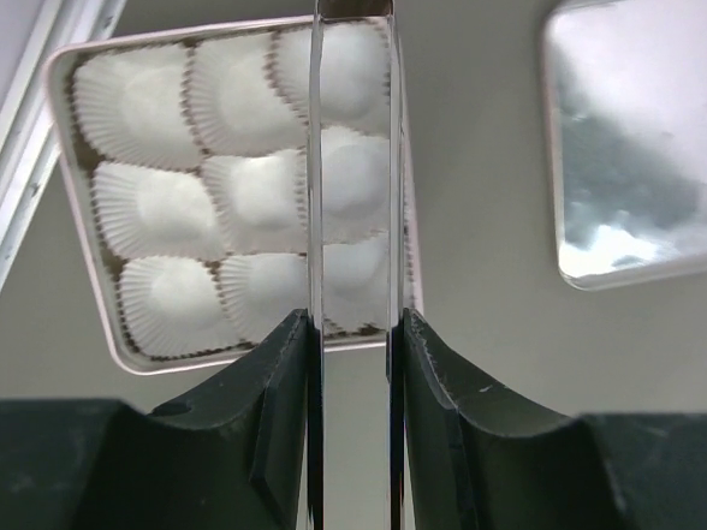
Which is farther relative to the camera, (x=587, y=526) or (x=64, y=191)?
(x=64, y=191)

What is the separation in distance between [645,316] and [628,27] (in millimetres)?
199

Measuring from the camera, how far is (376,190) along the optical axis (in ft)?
0.90

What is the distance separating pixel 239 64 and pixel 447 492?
24.4cm

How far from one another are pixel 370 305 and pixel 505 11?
0.20 meters

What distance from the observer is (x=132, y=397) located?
34.1 centimetres

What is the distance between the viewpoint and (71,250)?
0.32 metres

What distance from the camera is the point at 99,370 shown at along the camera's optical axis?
335 mm

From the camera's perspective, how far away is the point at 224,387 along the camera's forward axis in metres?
0.09

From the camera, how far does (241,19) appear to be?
27.4 centimetres

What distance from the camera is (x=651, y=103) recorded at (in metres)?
0.30

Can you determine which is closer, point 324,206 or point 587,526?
point 587,526

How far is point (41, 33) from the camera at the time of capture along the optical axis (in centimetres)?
28.6

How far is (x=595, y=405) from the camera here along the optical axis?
36.0cm

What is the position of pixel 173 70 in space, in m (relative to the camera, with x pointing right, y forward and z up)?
(-0.099, 0.254, 0.107)

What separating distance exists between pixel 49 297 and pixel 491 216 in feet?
1.01

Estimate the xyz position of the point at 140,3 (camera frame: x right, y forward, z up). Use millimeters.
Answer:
(-126, 273, 155)

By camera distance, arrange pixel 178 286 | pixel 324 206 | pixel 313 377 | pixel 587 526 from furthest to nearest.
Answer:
pixel 178 286 > pixel 324 206 > pixel 313 377 > pixel 587 526

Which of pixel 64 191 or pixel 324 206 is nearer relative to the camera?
pixel 324 206

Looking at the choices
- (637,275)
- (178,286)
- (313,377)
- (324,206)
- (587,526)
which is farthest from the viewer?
(637,275)

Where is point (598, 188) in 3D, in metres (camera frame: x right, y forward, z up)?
(0.166, 0.317, 0.052)

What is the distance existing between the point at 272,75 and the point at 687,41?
10.41 inches

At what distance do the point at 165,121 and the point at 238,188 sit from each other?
54 mm
